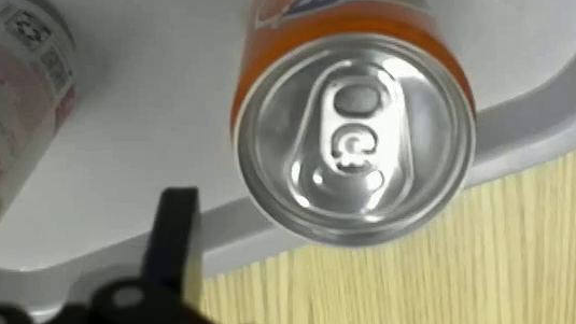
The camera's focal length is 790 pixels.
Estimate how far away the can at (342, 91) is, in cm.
17.3
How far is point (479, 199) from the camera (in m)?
0.303
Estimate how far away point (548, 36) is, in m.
0.271
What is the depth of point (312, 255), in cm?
31.7
